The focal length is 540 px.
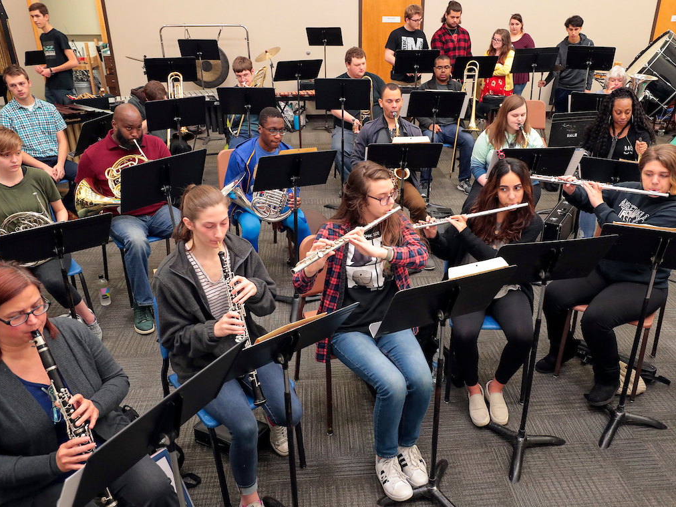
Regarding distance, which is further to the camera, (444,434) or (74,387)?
(444,434)

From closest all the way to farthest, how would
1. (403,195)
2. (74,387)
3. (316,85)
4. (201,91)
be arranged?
(74,387)
(403,195)
(316,85)
(201,91)

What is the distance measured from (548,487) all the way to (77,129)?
549cm

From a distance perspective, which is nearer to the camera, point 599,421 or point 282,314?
point 599,421

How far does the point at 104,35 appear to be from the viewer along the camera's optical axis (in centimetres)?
862

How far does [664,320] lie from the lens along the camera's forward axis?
361cm

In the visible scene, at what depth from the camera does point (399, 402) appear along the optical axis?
227 cm

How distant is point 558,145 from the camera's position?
16.8ft

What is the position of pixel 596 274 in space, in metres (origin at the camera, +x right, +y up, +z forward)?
(1.42, -0.12, 2.92)

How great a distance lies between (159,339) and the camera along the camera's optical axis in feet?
7.33

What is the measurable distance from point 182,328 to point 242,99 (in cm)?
362

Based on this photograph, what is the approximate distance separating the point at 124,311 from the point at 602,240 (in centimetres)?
310

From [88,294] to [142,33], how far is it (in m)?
6.38

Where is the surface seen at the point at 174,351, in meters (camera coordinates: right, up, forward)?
(-0.65, -0.38, 2.17)

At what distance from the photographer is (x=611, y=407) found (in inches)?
111

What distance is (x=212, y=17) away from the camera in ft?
28.2

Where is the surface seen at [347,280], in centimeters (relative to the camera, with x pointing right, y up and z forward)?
(5, -13, 254)

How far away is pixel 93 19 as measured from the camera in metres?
8.63

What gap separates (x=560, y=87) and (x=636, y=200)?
527 cm

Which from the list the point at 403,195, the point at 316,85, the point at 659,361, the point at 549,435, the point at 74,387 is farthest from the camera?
the point at 316,85

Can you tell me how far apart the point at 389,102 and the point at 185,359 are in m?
3.13

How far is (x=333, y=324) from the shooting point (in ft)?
6.43

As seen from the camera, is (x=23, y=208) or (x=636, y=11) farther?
(x=636, y=11)
